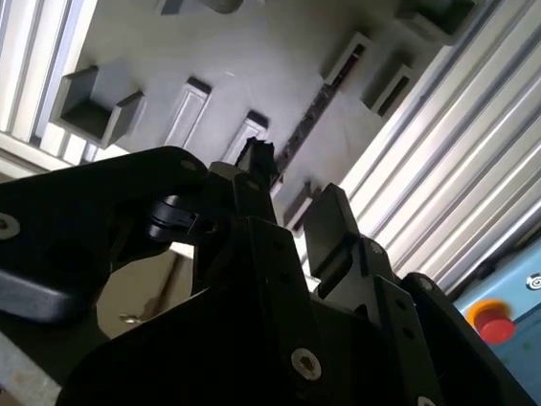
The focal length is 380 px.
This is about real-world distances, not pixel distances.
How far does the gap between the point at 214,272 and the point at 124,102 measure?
7.35 inches

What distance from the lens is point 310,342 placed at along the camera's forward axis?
6.8 centimetres

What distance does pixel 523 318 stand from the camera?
32.7 centimetres

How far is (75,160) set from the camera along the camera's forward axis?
302 mm

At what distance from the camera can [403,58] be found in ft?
0.82

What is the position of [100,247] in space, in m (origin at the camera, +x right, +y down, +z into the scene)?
(-0.032, 0.008, 0.071)

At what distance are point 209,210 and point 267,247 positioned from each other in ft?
0.08

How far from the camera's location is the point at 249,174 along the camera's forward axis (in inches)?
4.80

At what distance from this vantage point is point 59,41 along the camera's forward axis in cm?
26.0

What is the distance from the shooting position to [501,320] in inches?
11.90

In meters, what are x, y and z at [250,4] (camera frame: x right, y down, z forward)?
(-0.013, -0.127, 0.239)

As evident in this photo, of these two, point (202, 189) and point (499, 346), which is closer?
point (202, 189)

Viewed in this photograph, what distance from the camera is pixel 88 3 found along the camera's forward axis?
248mm

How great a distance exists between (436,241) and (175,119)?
240 mm

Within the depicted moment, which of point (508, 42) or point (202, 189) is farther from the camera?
point (508, 42)

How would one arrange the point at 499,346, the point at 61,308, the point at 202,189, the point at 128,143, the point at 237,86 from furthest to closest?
the point at 499,346, the point at 128,143, the point at 237,86, the point at 202,189, the point at 61,308

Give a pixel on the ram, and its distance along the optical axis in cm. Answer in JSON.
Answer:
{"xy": [311, 121], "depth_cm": 27.1}

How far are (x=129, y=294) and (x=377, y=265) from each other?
0.48 metres
